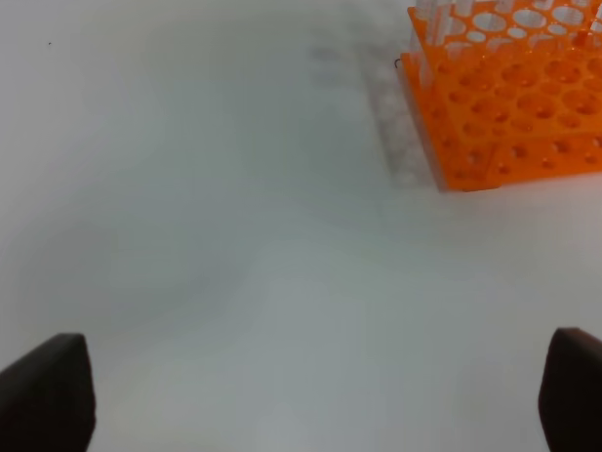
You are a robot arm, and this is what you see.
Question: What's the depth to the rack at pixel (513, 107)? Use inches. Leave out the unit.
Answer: 17.2

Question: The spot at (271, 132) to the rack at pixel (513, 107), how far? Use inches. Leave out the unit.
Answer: 7.5

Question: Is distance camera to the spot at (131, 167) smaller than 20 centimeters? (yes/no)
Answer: no

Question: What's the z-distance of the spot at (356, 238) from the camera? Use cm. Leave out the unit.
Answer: 43.0

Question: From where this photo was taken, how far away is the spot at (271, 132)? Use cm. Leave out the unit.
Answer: 49.7

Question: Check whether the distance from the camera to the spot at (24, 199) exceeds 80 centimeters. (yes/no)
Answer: no

